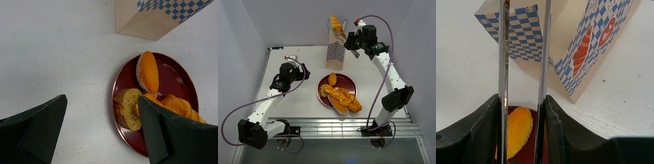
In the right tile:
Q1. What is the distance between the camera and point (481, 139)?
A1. 0.091m

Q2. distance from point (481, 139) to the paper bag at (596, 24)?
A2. 0.235m

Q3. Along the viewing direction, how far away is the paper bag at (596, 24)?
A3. 0.281m

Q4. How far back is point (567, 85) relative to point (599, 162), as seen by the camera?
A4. 0.267m

